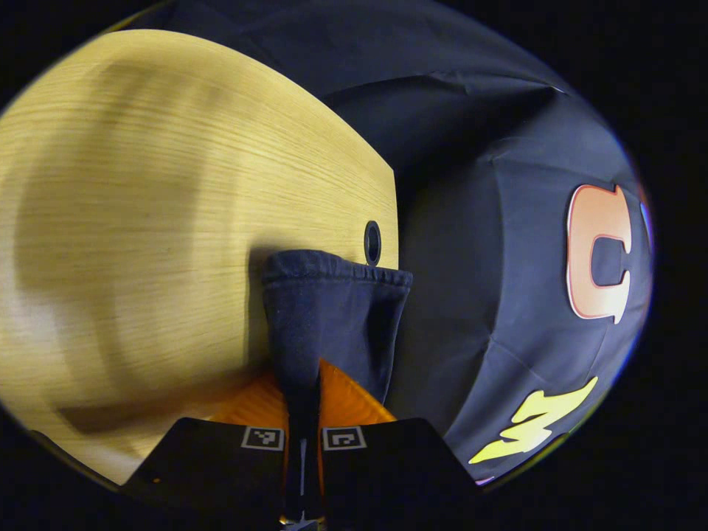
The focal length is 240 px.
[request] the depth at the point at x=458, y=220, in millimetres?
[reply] 407
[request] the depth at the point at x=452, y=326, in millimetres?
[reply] 411
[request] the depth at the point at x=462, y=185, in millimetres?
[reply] 400
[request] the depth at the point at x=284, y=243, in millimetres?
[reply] 148
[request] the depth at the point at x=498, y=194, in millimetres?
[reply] 374
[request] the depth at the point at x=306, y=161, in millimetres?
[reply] 168
